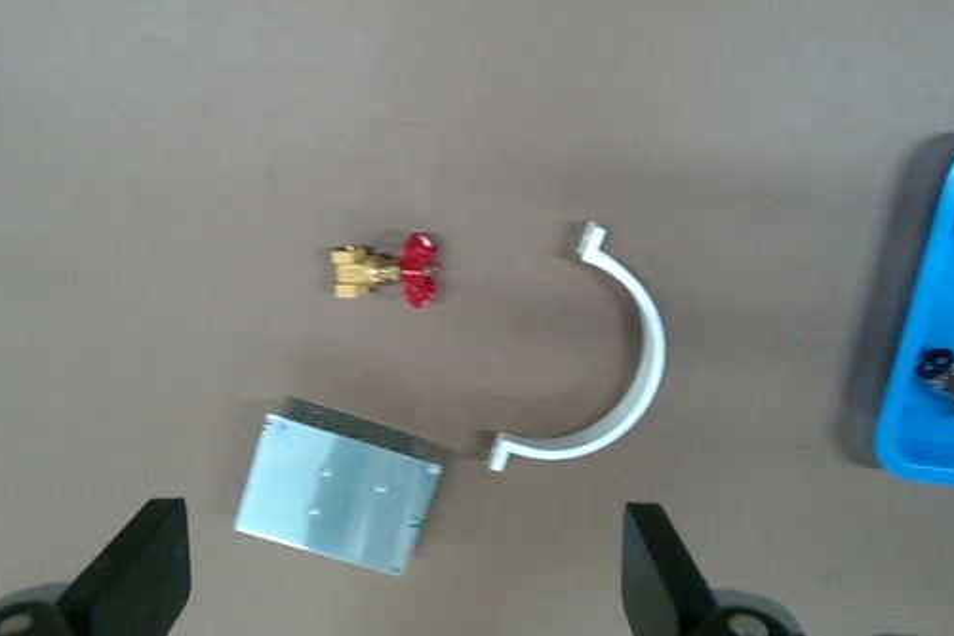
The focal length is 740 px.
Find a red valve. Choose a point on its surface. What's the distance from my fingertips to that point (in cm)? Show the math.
Where the fingertips would meet: pixel (405, 542), depth ≈ 16.4 cm
Red valve: pixel (417, 265), depth ≈ 50.0 cm
Ahead = object depth - fingertip depth = 50.0 - 16.4 = 33.6 cm
Right of the fingertips ≈ -1.2 cm
Down from the fingertips ≈ -6.1 cm
Total distance = √(ahead² + right² + down²) = √(33.6² + (-1.2)² + (-6.1)²) = 34.2 cm
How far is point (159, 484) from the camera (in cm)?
57.5
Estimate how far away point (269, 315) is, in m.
0.55
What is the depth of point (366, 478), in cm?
53.7
